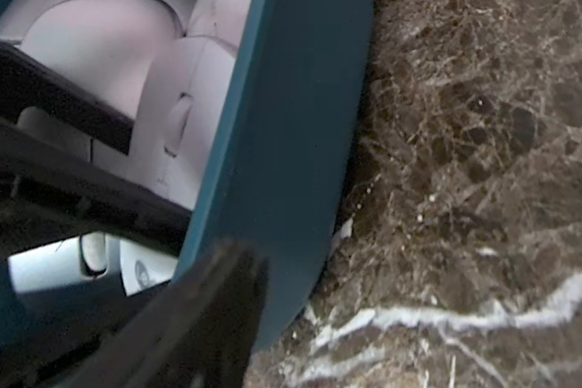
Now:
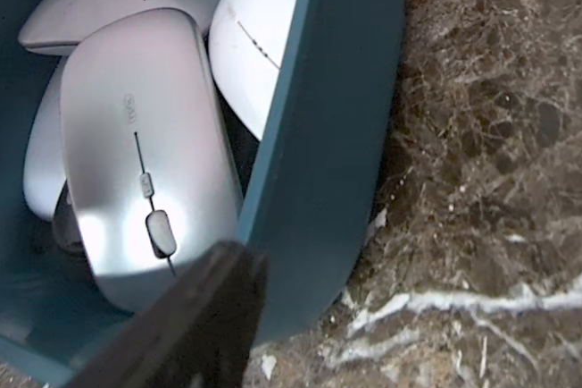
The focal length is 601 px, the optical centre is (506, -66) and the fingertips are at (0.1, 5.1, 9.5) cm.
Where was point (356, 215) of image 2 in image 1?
[320, 224]
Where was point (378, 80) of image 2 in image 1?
[345, 82]
